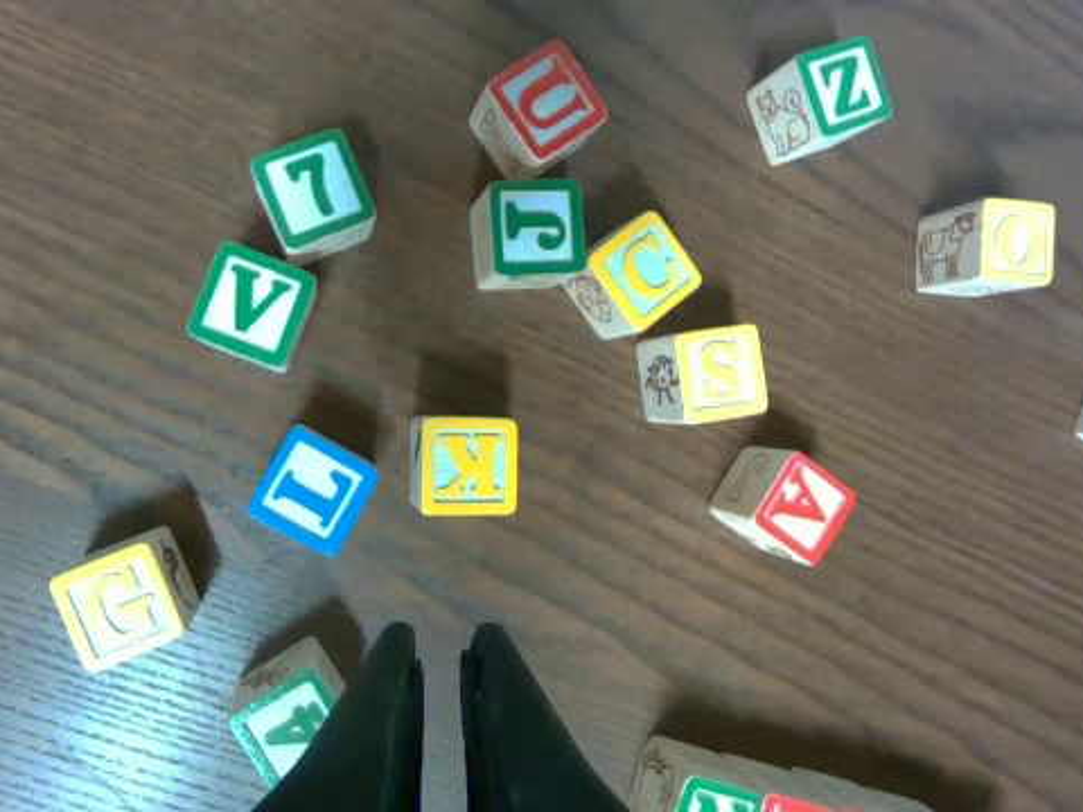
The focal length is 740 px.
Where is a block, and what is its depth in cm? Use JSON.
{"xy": [538, 113], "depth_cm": 23.0}
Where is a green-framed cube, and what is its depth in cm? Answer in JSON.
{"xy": [258, 294], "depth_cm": 21.6}
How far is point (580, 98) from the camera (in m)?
0.232
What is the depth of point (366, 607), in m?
0.252
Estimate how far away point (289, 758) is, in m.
0.219
